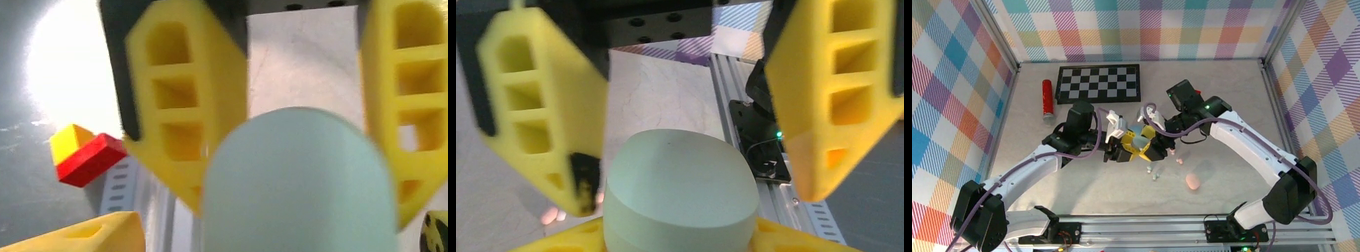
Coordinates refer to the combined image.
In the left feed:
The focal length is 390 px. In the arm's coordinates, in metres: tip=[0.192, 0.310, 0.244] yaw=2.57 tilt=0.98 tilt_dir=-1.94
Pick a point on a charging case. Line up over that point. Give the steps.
Charging case: pixel (298, 223)
Spot straight below the gripper: (282, 232)
Error right in the image ≈ 0.010 m
Error up in the image ≈ -0.002 m
Image right, in the arm's axes = (cos(yaw), sin(yaw)) = (cos(2.57), sin(2.57)) = (-0.841, 0.541)
Image up, in the arm's axes = (-sin(yaw), cos(yaw)) = (-0.541, -0.841)
Move = error right · image right + error up · image up = 0.010 · (-0.841, 0.541) + (-0.002) · (-0.541, -0.841) = (-0.007, 0.007) m
Goal = tip + move = (0.192, 0.310) + (-0.007, 0.007) = (0.185, 0.317) m
Distance to move = √((-0.007)² + 0.007²) = 0.010 m
Lined up before the move (within 0.02 m)? 0.010 < 0.02, so yes
